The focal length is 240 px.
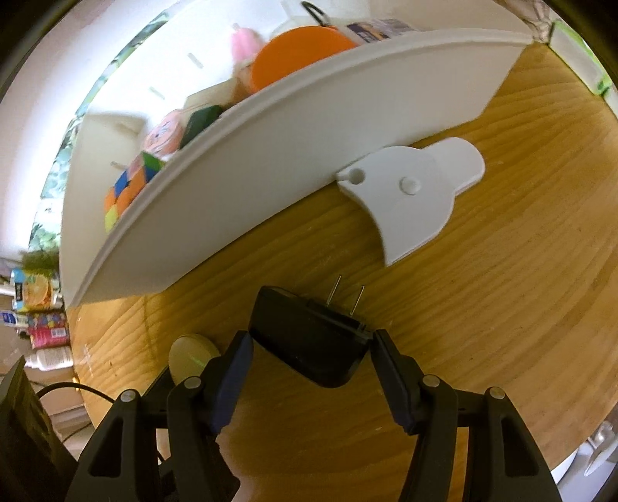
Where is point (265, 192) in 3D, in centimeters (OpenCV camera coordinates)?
(-2.3, -3.9, 10.8)

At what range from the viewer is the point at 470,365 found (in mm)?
109

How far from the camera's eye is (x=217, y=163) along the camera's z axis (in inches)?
2.78

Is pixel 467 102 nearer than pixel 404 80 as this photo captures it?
No

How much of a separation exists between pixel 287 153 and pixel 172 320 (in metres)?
0.159

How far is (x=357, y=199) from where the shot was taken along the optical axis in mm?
117

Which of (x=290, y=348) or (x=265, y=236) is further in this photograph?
(x=265, y=236)

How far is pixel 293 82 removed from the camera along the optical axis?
0.166ft

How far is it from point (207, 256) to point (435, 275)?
142 millimetres

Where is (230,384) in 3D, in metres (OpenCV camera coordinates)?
(-0.031, 0.041, 0.078)

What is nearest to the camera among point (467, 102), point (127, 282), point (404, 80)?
point (404, 80)

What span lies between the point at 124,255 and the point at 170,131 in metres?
0.144

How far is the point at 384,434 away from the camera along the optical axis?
120mm

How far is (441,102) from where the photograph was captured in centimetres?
8.1

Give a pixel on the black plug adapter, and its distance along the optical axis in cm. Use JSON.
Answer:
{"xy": [309, 340], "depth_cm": 10.4}

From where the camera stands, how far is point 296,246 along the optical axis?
0.463ft

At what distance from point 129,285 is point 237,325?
0.079m

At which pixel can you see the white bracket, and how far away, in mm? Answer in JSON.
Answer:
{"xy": [415, 193], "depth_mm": 105}

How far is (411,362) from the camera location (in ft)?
0.271
